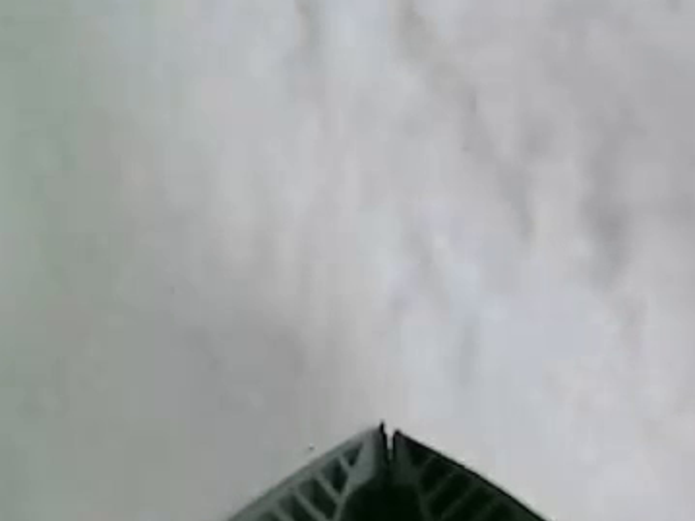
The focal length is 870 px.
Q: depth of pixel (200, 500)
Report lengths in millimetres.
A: 179 millimetres
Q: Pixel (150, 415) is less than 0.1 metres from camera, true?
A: no
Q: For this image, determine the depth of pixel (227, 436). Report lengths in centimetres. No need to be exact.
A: 18 centimetres
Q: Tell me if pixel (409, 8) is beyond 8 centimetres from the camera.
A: yes
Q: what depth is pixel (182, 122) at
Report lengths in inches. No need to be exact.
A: 7 inches
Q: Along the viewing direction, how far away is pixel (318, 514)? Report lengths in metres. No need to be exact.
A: 0.11 metres
